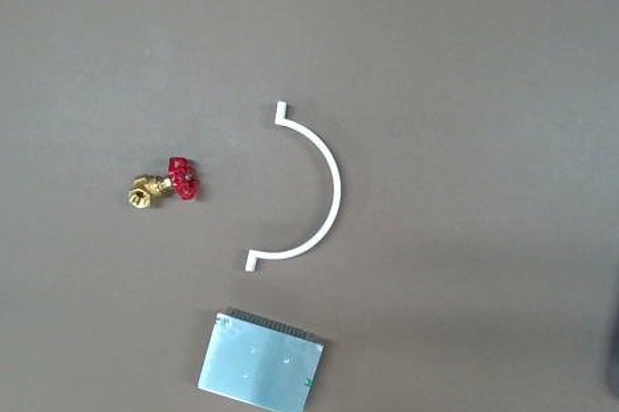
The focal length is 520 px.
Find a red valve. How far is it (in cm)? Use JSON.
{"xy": [182, 172], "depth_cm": 57.5}
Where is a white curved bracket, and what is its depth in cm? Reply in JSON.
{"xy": [256, 255], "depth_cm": 60.2}
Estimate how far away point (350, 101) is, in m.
0.590
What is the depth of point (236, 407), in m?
0.658
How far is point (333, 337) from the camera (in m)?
0.637
